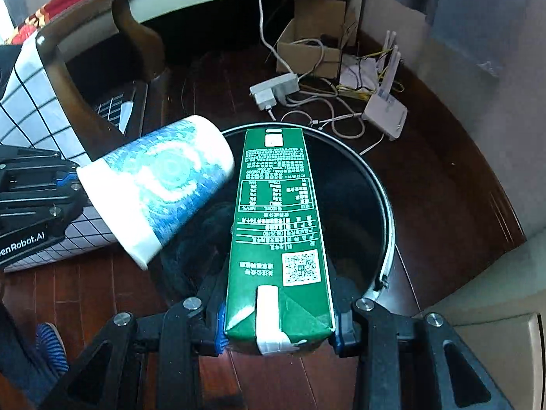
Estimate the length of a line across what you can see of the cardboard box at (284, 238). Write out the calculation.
Physical size ≈ 3.7 cm
Opposite edges: (231, 244), (321, 234)
Size in pixels = √((321 − 231)² + (244 − 234)²) = 91 px
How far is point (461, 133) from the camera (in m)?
0.494
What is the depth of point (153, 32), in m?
0.514
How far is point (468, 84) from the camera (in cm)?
41.8
